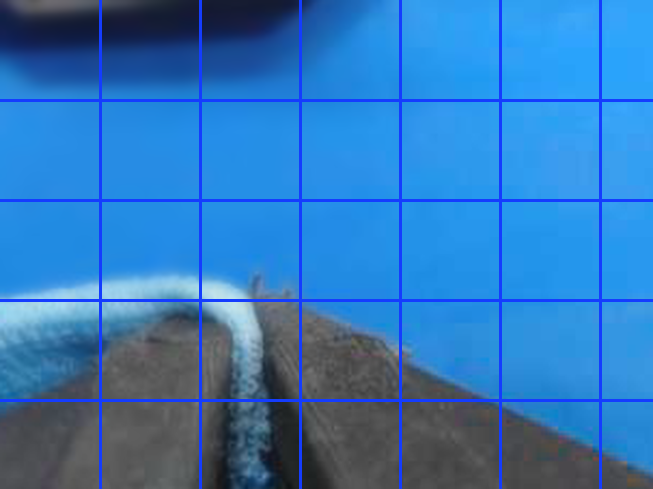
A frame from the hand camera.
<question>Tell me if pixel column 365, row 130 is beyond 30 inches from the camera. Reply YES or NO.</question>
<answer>NO</answer>
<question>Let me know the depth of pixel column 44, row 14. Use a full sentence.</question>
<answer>The distance from the camera to pixel column 44, row 14 is 16.2 inches.</answer>
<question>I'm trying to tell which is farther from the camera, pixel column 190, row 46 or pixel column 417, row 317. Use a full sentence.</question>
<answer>Given pixel column 190, row 46 and pixel column 417, row 317, the farther one from the lens is pixel column 190, row 46.</answer>
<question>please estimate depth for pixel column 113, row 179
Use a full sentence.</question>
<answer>Pixel column 113, row 179 sits 15.5 inches from the camera.</answer>
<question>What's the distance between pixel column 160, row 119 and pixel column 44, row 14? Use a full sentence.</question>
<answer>Measured in 3D, the distance from pixel column 160, row 119 to pixel column 44, row 14 is 1.9 inches.</answer>
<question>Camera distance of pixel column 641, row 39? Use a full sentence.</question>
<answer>In this image, the depth of pixel column 641, row 39 is roughly 16.9 inches.</answer>
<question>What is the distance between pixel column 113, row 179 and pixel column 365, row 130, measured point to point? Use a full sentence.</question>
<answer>The straight-line distance between pixel column 113, row 179 and pixel column 365, row 130 is 3.0 inches.</answer>
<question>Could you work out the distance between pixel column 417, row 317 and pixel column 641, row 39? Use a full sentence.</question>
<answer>The actual distance between pixel column 417, row 317 and pixel column 641, row 39 is close to 4.9 inches.</answer>
